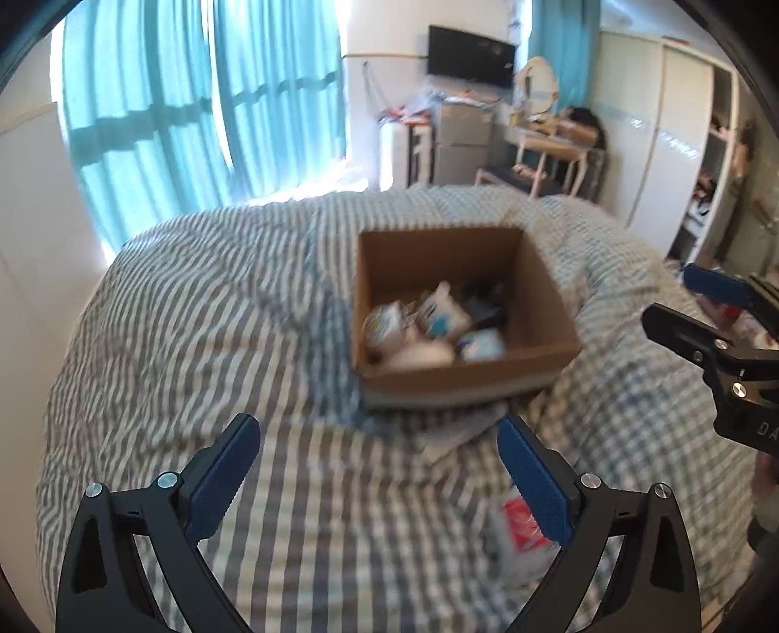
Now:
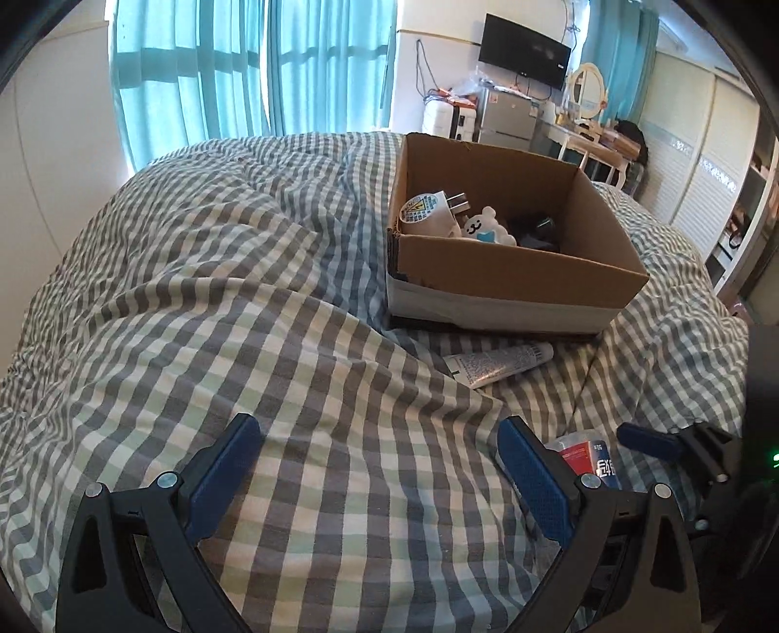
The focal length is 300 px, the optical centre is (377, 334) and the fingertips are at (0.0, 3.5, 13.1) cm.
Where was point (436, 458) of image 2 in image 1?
[413, 518]
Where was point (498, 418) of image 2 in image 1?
[458, 480]
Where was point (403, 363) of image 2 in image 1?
[381, 456]
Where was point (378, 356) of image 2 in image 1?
[362, 454]
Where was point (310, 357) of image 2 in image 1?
[315, 475]
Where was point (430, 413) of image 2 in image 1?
[404, 487]
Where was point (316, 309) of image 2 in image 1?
[311, 432]
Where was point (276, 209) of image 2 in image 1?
[259, 320]
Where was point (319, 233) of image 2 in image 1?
[298, 336]
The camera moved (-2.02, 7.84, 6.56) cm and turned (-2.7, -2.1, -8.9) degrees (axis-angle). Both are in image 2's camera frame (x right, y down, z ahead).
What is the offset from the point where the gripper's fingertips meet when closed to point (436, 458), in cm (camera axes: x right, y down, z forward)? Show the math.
Same point in image 1: (413, 518)
Lens distortion: too large to triangulate
Depth by eye ≈ 15.3 cm
Right of the camera ≈ 3.2 cm
Down from the camera ≈ 6.8 cm
Offset = (right, down, depth) - fingertips = (3.2, 6.8, 15.3) - (0.0, 3.5, 13.1) = (3.2, 3.3, 2.2) cm
Between the fingers? no
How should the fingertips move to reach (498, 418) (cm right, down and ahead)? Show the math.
Same point in image 1: (458, 480)
Lens distortion: too large to triangulate
Depth by eye ≈ 19.0 cm
Right of the camera ≈ 8.3 cm
Down from the camera ≈ 5.9 cm
Offset = (right, down, depth) - fingertips = (8.3, 5.9, 19.0) - (0.0, 3.5, 13.1) = (8.3, 2.4, 5.9) cm
Between the fingers? no
